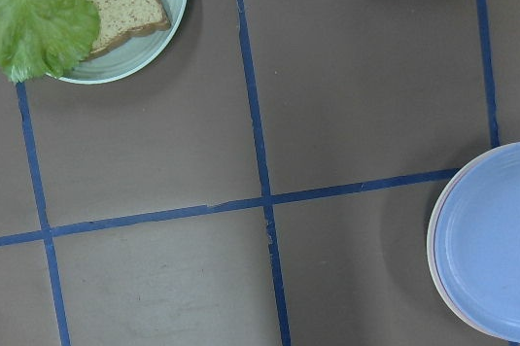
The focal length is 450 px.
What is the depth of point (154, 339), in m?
0.497
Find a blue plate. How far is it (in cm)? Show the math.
Location: (479, 225)
Endpoints: (478, 162), (478, 327)
Size in pixels = 327 - 162 = 165 px
Physical size: about 16.6 cm
Depth = focal length * physical size / size in pixels = 450 * 16.6 / 165 = 45.3 cm
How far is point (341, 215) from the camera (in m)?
0.481
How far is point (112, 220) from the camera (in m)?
0.490
